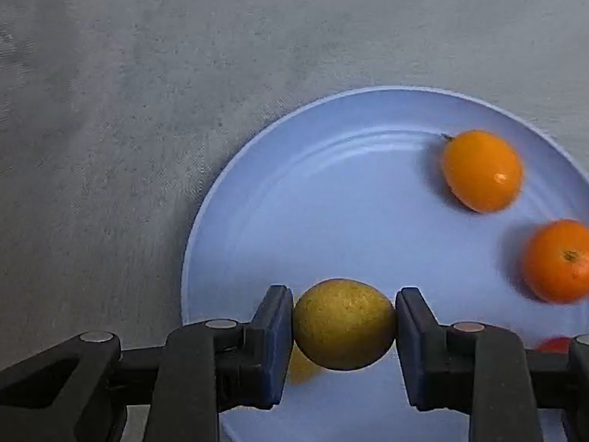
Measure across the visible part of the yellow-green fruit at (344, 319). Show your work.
True span ≈ 2.2 cm
Endpoints: (344, 279), (344, 370)
Span in pixels = 370 - 279 = 91 px
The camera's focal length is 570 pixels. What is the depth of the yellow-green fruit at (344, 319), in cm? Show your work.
Depth = focal length · true span / span in pixels = 570 · 2.2 / 91 = 13.8 cm
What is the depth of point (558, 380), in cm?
9.1
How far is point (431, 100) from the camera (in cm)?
27.2
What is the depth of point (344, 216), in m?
0.26
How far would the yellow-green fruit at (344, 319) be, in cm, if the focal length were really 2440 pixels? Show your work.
Depth = focal length · true span / span in pixels = 2440 · 2.2 / 91 = 59.0 cm
